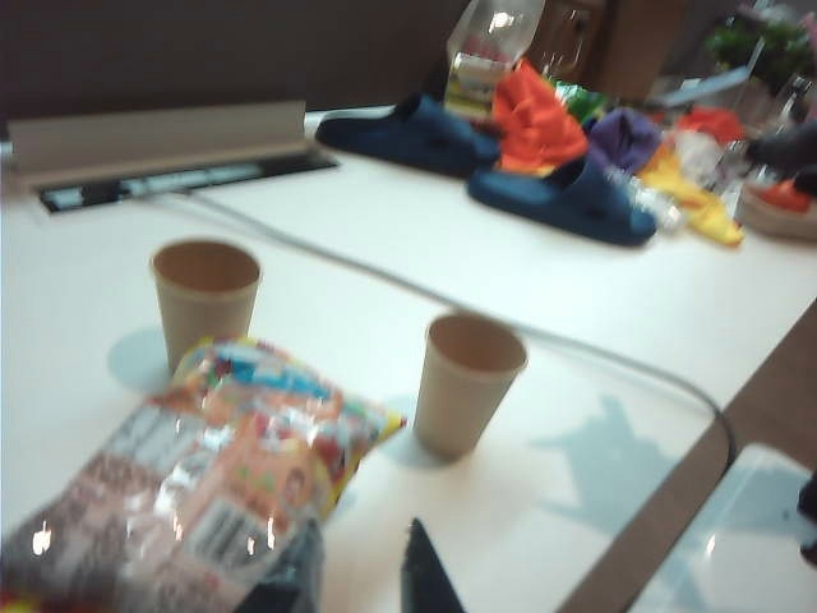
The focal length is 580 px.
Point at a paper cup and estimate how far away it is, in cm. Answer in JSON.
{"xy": [475, 356], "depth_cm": 45.4}
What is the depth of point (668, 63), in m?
1.693
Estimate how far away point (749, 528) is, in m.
0.467
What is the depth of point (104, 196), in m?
0.623
